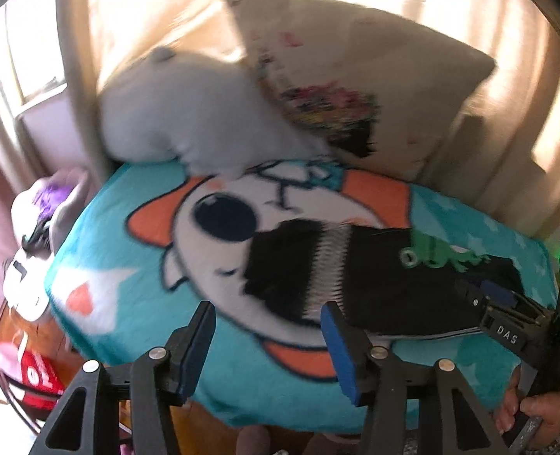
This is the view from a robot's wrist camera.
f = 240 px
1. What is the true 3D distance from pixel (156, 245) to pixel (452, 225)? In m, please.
0.505m
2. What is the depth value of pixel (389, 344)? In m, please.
0.238m
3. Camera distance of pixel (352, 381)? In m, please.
0.066m
